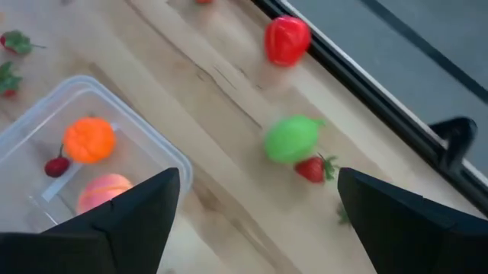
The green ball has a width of 54 mm.
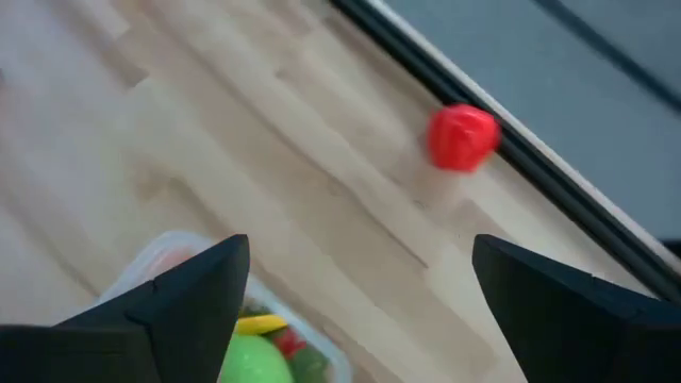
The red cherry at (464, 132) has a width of 58 mm.
